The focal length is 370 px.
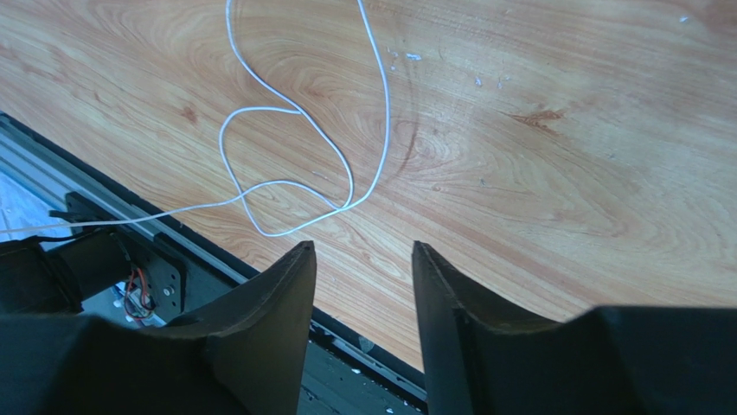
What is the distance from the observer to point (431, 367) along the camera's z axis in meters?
0.11

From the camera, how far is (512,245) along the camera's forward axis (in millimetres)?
215

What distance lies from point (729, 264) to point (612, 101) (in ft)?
0.30

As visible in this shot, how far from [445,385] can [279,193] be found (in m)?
0.22

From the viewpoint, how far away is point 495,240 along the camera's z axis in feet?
0.72

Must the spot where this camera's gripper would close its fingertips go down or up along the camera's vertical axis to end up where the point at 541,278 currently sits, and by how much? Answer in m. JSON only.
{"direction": "down", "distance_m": 0.025}

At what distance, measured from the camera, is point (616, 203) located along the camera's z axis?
0.18 meters

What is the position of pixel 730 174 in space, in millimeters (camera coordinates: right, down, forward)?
(157, -13, 158)

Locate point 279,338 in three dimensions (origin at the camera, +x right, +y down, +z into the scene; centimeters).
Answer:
(-2.1, 3.3, 9.1)

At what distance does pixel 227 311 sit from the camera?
0.259 feet

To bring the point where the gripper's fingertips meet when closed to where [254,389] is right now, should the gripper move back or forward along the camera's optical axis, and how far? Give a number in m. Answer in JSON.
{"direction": "back", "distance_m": 0.078}

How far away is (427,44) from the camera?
19.8 centimetres

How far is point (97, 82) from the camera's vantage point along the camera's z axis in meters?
0.35

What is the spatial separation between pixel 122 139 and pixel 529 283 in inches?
15.07

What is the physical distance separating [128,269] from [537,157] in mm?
430

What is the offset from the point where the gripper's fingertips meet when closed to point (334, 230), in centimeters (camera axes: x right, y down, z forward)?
(-2.1, 0.1, 12.6)

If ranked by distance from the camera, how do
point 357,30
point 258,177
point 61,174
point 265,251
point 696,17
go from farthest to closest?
1. point 61,174
2. point 265,251
3. point 258,177
4. point 357,30
5. point 696,17

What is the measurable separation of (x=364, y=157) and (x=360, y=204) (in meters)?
0.03

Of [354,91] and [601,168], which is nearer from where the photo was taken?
[601,168]

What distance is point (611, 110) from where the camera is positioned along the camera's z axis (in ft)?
0.56

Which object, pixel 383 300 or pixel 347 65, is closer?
pixel 347 65

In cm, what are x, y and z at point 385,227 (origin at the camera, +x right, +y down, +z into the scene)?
(1.4, 1.6, 25.3)

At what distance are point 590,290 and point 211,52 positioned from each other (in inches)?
11.50

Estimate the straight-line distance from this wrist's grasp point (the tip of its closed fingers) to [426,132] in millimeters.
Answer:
96

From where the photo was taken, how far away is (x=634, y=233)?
183 mm

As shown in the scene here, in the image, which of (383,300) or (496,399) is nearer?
(496,399)

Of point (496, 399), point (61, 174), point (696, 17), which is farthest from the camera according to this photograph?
point (61, 174)
